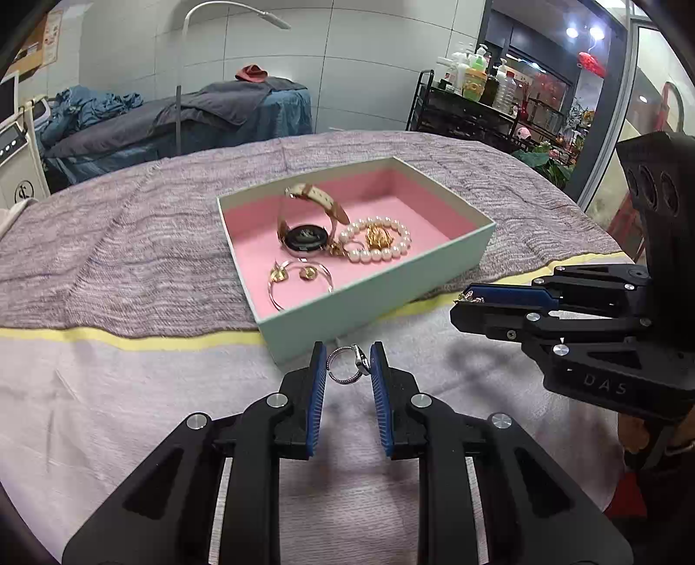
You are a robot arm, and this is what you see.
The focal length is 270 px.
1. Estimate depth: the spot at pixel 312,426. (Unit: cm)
about 7.4cm
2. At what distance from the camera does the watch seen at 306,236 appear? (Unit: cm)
about 23.5cm
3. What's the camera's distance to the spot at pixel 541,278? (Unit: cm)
about 13.1cm
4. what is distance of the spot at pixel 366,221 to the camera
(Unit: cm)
about 26.0cm
